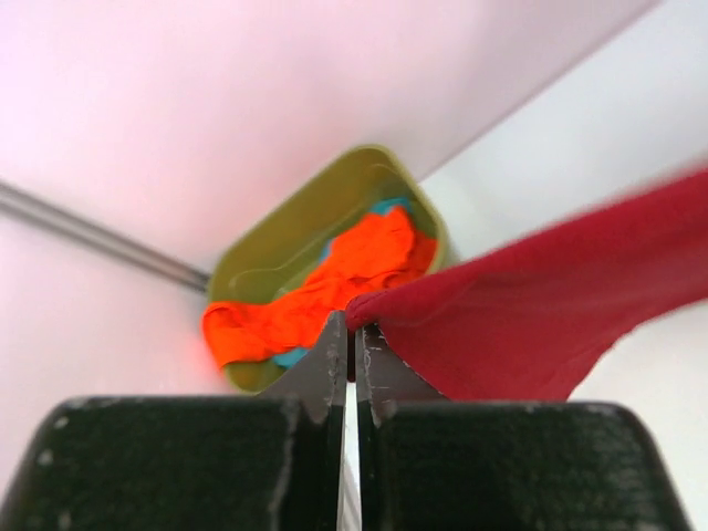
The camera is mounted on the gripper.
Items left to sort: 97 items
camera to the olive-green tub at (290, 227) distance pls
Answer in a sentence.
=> Relative to the camera, the olive-green tub at (290, 227) sits at a depth of 0.734 m.
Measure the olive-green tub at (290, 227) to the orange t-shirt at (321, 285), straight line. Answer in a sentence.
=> As the crow flies, the olive-green tub at (290, 227) to the orange t-shirt at (321, 285) is 0.113 m.
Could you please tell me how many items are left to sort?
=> There are 97 items left to sort.
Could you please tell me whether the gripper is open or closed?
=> Closed
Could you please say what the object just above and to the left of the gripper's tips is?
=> An olive-green tub
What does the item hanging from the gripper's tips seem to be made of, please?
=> Fabric
